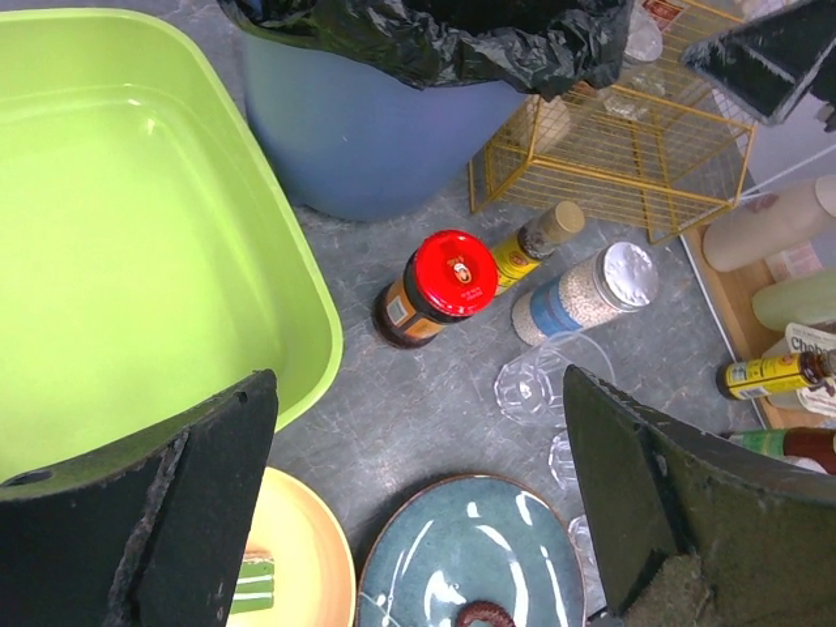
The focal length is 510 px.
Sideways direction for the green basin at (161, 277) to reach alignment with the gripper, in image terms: right.
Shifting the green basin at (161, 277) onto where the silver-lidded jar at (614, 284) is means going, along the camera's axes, 372 millimetres to the right, 7 millimetres down and 21 millimetres back.
